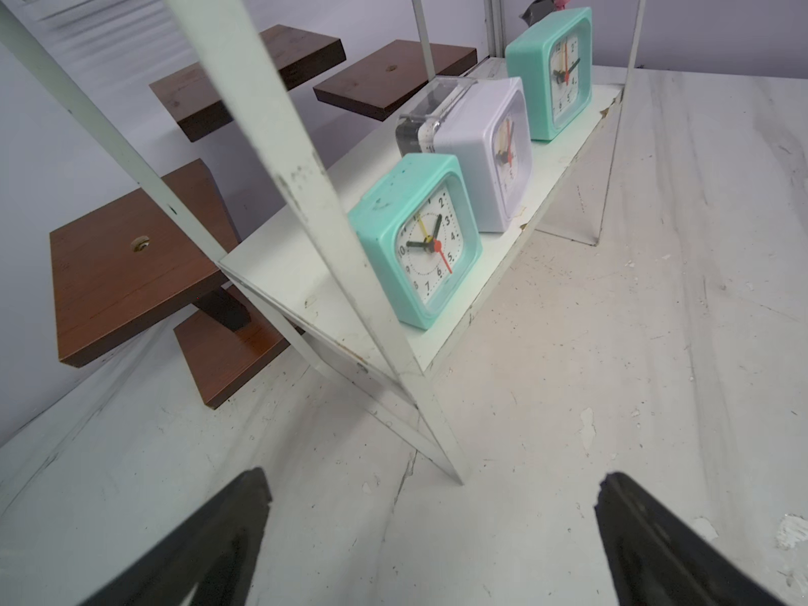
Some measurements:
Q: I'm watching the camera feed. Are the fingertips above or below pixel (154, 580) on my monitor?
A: above
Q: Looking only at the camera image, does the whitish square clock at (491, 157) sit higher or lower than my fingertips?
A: higher
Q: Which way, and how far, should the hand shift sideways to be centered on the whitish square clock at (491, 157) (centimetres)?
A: right: 2.7
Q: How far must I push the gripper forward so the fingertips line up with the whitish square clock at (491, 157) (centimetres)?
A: 12.0
